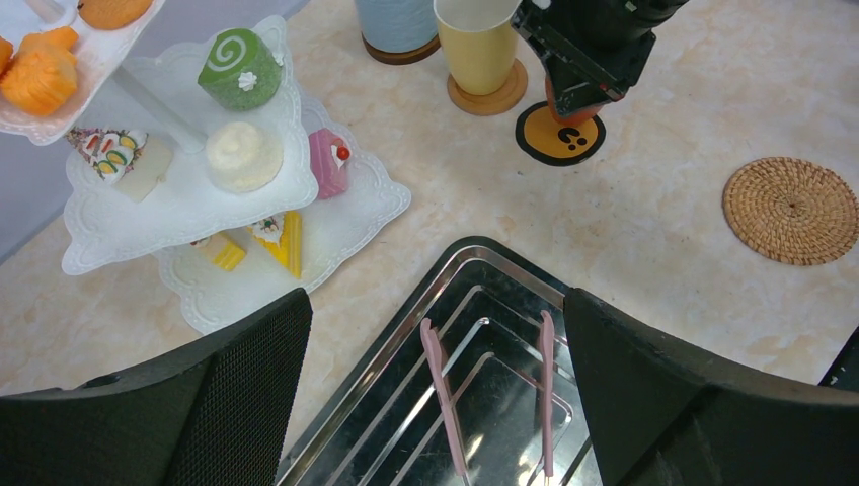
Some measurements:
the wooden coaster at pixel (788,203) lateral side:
right
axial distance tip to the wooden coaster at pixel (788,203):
20.0 centimeters
